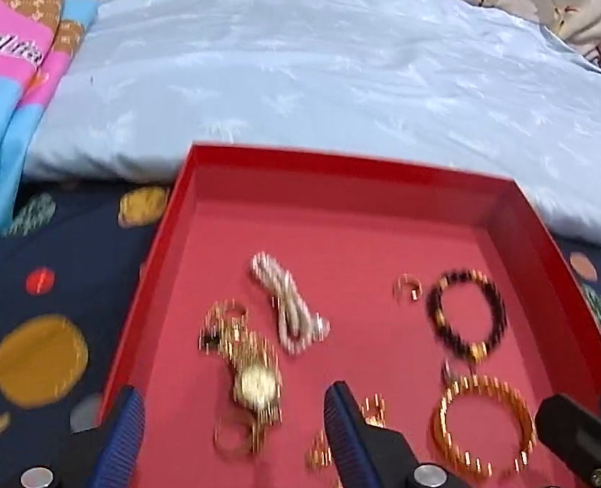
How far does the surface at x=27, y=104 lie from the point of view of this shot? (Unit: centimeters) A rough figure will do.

around 32 centimeters

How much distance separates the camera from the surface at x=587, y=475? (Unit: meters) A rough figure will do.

around 0.11 meters

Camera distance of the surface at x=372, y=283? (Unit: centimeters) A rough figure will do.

around 27 centimeters

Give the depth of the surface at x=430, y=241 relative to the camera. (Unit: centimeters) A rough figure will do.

around 31 centimeters

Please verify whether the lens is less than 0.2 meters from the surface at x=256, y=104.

no

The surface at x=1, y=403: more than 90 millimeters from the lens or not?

yes

